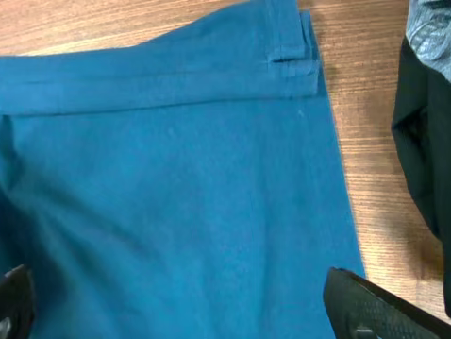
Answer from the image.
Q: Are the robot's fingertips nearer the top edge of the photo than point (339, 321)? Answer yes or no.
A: yes
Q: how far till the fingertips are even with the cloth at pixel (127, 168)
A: 0.194 metres
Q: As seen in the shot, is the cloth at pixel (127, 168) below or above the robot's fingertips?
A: above
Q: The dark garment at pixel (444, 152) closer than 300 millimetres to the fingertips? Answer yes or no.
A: yes
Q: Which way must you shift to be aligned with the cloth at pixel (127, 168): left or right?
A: left
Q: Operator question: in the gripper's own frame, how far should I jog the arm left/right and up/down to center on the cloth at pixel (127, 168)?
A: 0.057 metres to the left, 0.050 metres down
